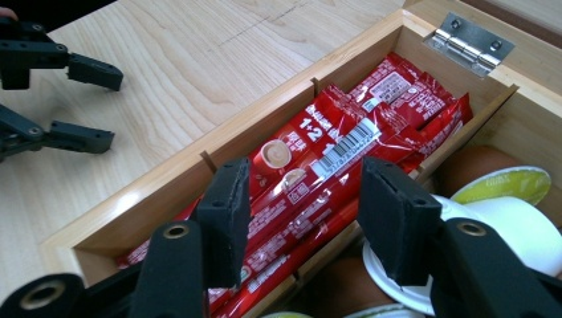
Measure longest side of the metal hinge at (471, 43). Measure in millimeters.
I'd say 37 mm.
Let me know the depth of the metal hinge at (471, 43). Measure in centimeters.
About 15.5 cm.
